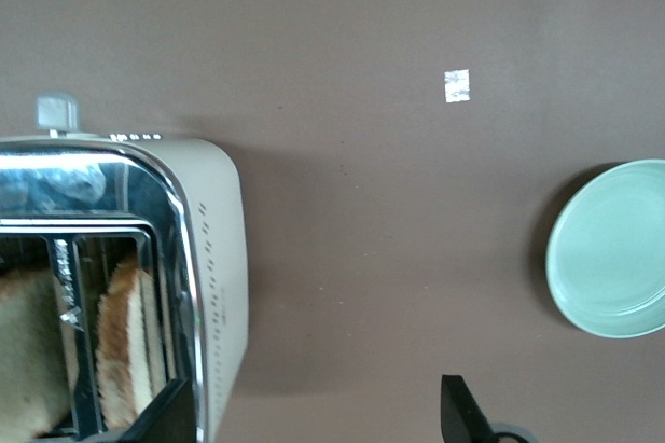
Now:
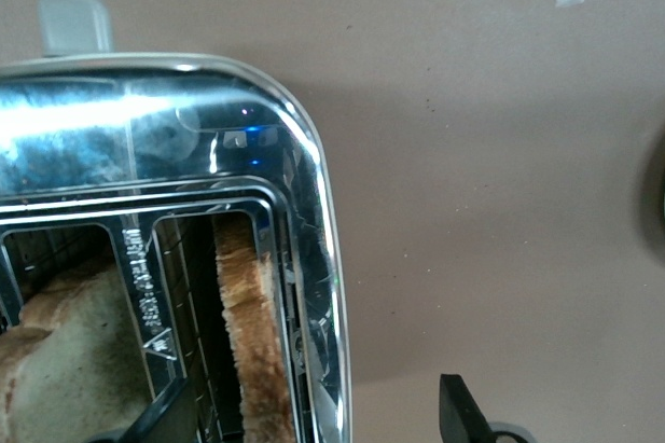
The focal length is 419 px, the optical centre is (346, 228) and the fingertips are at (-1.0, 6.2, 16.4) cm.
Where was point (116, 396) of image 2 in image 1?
[43, 353]
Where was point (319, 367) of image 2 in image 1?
[172, 341]
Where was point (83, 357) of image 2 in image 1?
[21, 321]
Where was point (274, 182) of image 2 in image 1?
[150, 221]
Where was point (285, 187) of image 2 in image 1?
[157, 224]
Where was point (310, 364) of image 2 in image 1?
[168, 339]
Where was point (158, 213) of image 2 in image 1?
[78, 234]
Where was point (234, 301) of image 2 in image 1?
[114, 292]
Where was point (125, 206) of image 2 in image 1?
[58, 227]
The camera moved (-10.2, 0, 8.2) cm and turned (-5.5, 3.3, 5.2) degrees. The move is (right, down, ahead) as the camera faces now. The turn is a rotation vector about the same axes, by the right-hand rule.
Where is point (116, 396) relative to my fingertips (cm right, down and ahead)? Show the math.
Same point in image 1: (43, 353)
Lens distortion: small
With the camera's turn undone = (43, 353) rotated by (5.5, -3.3, -5.2) degrees = (25, 343)
Shift in x = 25 - 116 = -91 px
Pixels from centre = 25 - 346 = -321 px
Depth = (focal length * move right - pixels from centre * move ahead) / shift = (419 * (-10.2) - (-321) * 8.2) / (-91) = (-4273.8 - (-2632.2)) / (-91) = -1641.6 / (-91) = 18.0 cm
Right of the camera = (x - centre x) * depth / focal length = (116 - 346) * 18.0 / 419 = -9.9 cm
Down from the camera = (y - centre y) * depth / focal length = (396 - 228) * 18.0 / 419 = 7.2 cm
From the fingertips = (right, down, depth) - fingertips = (-9.9, 7.2, 18.0) - (-1.0, 6.2, 16.4) = (-8.9, 1.0, 1.6) cm
Between the fingers? no
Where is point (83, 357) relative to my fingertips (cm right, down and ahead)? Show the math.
Same point in image 1: (21, 321)
Lens distortion: small
With the camera's turn undone = (21, 321) rotated by (5.5, -3.3, -5.2) degrees = (-4, 314)
Shift in x = -4 - 83 = -87 px
Pixels from centre = -4 - 346 = -350 px
Depth = (focal length * move right - pixels from centre * move ahead) / shift = (419 * (-10.2) - (-350) * 8.2) / (-87) = (-4273.8 - (-2870)) / (-87) = -1403.8 / (-87) = 16.1 cm
Right of the camera = (x - centre x) * depth / focal length = (83 - 346) * 16.1 / 419 = -10.1 cm
Down from the camera = (y - centre y) * depth / focal length = (357 - 228) * 16.1 / 419 = 5.0 cm
From the fingertips = (right, down, depth) - fingertips = (-10.1, 5.0, 16.1) - (-1.0, 6.2, 16.4) = (-9.1, -1.2, -0.3) cm
Between the fingers? no
